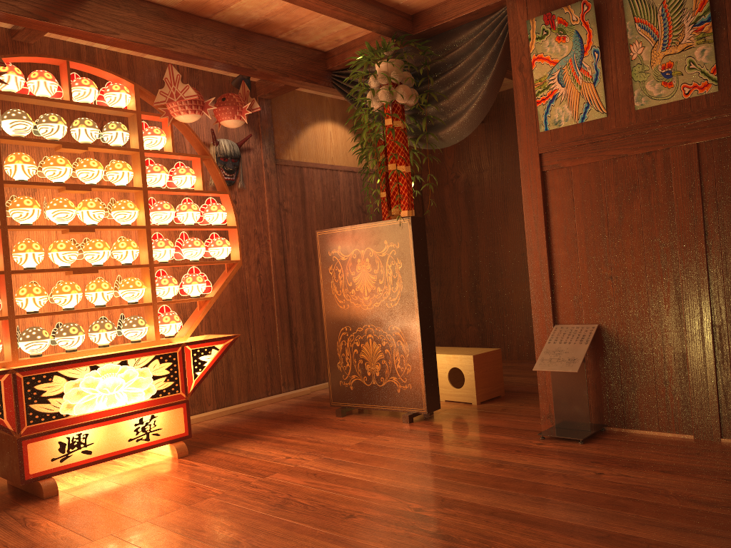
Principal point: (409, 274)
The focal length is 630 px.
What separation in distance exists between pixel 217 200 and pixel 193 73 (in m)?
0.93

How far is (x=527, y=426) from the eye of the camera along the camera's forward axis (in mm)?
3534

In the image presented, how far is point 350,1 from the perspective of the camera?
140 inches

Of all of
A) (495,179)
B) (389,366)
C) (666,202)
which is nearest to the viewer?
(666,202)

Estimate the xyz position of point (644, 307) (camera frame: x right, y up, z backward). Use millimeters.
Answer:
(1181, -170, -3166)

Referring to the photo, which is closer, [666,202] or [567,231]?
[666,202]

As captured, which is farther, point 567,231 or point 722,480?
point 567,231

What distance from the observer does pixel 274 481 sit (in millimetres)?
2918

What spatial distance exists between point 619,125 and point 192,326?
266 centimetres

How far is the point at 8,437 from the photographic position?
9.87 ft

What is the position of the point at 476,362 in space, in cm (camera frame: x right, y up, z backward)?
(45, -59, -421)

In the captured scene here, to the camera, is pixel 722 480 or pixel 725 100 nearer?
pixel 722 480

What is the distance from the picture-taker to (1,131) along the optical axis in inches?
143

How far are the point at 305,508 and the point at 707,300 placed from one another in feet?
6.69

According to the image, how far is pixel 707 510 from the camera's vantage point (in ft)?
7.23

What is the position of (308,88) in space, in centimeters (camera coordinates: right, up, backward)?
(-72, 132, -449)

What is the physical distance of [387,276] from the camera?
12.9ft

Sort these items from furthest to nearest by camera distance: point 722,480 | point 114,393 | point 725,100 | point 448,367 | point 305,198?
point 305,198, point 448,367, point 114,393, point 725,100, point 722,480

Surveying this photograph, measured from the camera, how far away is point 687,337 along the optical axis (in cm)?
303

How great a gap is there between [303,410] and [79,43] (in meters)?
2.81

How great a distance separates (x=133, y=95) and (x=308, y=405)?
7.84ft

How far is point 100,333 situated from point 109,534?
1264 mm

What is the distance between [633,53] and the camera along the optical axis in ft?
10.1
